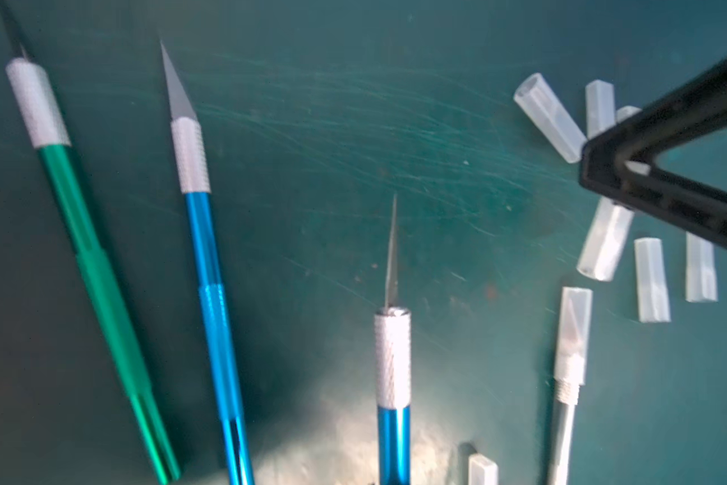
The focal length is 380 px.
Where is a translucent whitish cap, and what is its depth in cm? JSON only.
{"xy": [654, 309], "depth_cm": 18.8}
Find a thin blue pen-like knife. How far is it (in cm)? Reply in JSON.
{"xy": [183, 118], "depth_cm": 11.1}
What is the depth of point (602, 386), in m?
0.182
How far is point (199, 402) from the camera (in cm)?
11.7
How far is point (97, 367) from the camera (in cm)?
10.7
